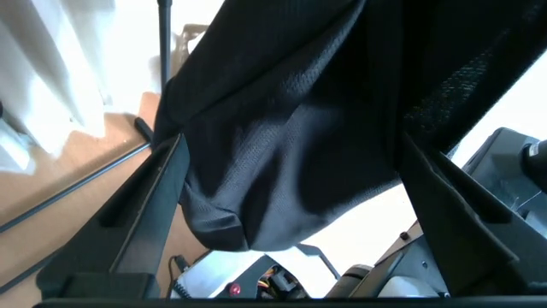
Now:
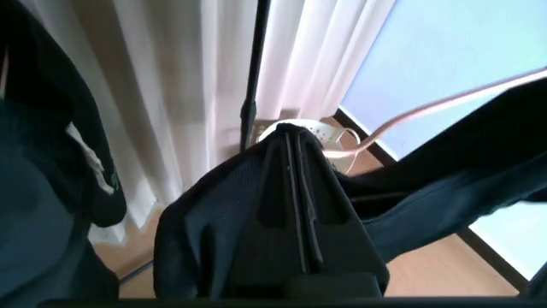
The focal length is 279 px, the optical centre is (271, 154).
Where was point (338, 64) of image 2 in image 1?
out of view
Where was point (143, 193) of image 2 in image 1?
[45, 108]
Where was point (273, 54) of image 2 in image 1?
out of view
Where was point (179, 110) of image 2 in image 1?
out of view
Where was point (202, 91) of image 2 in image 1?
out of view
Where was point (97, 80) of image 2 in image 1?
out of view
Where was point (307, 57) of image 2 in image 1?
out of view
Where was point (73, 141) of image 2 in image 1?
out of view
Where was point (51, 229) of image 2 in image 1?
out of view
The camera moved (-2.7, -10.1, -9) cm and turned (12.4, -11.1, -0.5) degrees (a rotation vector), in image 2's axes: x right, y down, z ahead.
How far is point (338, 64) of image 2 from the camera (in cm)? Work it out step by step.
Match in image 1: out of view, so can't triangulate
Depth: about 132.9 cm
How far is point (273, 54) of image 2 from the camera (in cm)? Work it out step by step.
Match in image 1: out of view, so can't triangulate
Depth: about 92.1 cm
